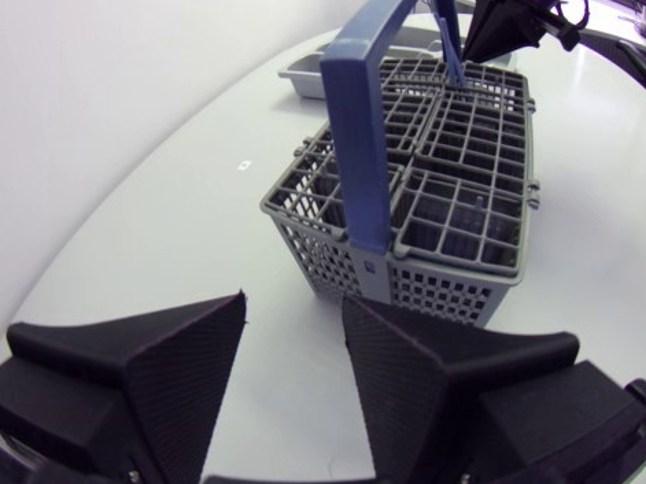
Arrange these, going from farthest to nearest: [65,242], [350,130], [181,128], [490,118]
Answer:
[181,128] > [65,242] > [490,118] > [350,130]

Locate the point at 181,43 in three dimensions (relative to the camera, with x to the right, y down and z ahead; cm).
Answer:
(-29.0, -41.4, 50.3)

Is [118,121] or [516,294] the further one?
[118,121]

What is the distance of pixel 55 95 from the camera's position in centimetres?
33.5

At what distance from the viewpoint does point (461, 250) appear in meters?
0.139

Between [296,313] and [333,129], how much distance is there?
19.3 centimetres

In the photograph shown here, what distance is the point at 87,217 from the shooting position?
468 millimetres

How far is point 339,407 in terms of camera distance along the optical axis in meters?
0.211

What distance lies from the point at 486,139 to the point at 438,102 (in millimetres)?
52

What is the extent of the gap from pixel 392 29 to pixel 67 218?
0.605 metres

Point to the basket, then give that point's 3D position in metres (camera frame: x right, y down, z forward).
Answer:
[464, 231], at (0.070, -0.004, 0.143)

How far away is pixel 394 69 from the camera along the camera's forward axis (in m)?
0.242

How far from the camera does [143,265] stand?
34.7cm

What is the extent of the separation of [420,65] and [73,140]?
55.4cm

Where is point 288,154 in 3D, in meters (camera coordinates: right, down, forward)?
(-0.046, -0.119, 0.410)

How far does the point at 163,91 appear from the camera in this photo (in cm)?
51.8

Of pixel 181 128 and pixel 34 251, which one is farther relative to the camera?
pixel 181 128

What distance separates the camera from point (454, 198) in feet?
0.488
